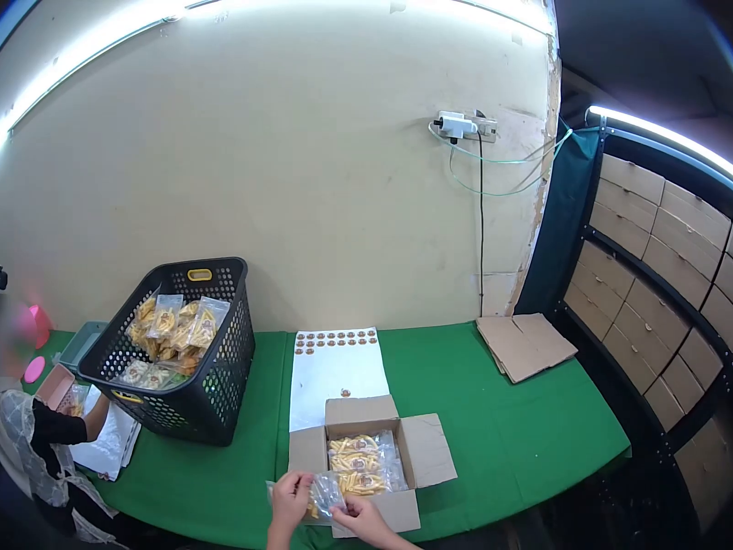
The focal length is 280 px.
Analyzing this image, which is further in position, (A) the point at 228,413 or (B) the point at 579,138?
(B) the point at 579,138

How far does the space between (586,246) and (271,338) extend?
4.546 feet

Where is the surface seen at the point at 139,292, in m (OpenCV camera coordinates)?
(-0.761, 0.056, 0.717)

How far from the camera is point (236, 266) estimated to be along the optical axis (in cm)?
87.4

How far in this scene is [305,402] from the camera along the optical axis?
80.0 cm

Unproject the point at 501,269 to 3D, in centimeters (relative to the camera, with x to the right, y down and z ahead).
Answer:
(54.6, -2.4, 104.6)

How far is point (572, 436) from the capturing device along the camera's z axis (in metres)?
0.66

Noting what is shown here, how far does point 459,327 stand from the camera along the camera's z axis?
3.790 feet

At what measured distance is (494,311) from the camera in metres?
1.18

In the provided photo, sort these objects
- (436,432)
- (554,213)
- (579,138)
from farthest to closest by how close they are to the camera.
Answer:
1. (554,213)
2. (579,138)
3. (436,432)

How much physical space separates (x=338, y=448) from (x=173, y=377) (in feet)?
1.70

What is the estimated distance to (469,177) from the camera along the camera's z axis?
81.8cm

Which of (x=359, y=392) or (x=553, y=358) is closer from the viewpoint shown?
(x=359, y=392)

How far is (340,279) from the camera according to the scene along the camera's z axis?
98.3 cm

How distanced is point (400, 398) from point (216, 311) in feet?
2.15

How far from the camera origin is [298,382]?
0.87m

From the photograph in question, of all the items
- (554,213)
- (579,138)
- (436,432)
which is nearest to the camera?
(436,432)

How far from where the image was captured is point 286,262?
0.88 metres

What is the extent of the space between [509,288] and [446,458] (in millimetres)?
802

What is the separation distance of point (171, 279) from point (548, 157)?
4.867 feet

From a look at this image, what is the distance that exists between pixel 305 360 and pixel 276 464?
414mm

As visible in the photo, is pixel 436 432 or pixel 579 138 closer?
pixel 436 432

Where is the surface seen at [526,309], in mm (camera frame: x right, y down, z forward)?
(766, 159, 1180)
